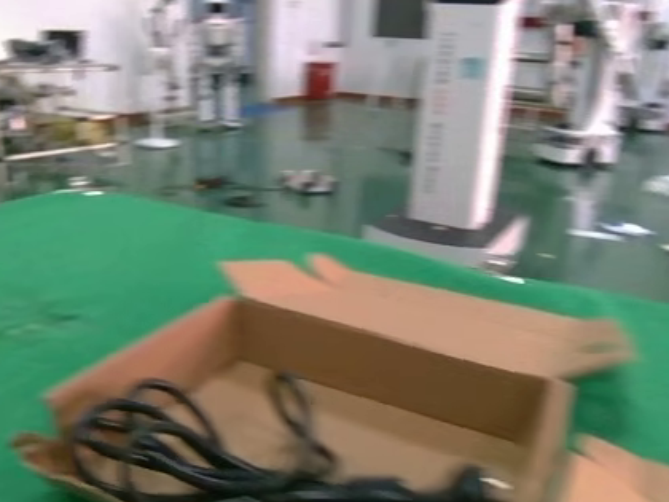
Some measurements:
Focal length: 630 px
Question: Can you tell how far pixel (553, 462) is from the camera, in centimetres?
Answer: 32

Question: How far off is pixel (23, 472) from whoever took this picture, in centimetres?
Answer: 35

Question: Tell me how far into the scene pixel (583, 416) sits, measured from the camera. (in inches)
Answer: 18

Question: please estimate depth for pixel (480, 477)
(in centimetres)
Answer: 31

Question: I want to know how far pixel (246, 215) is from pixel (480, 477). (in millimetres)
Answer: 3408

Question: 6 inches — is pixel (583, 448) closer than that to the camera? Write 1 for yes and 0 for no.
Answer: 0

